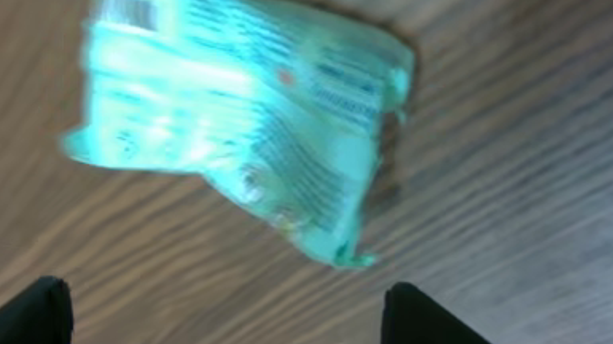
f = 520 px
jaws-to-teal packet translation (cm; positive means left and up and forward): -0.3, 1.6, 7.0
